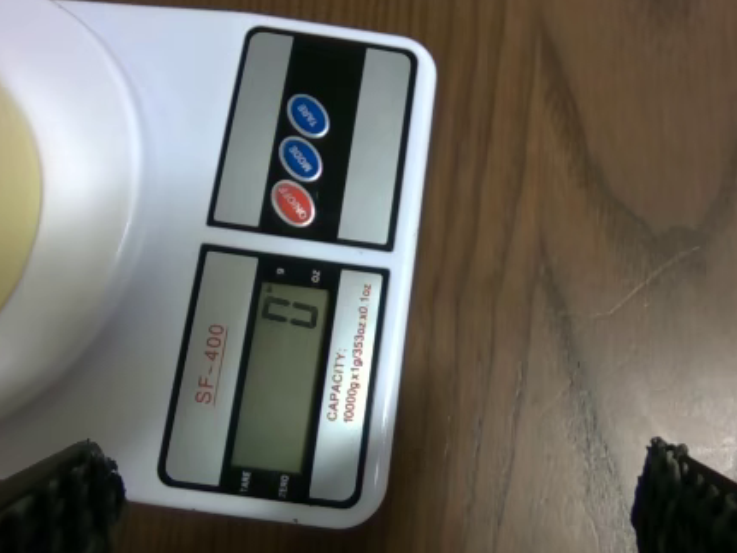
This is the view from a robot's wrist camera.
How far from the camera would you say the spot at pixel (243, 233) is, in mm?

167 mm

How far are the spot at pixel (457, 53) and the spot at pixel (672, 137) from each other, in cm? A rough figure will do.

8 cm

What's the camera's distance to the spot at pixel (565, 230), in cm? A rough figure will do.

18 cm

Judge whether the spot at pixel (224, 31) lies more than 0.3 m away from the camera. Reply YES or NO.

NO

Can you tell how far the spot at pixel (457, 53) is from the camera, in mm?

198 mm

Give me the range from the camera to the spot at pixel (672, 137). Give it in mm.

184 mm

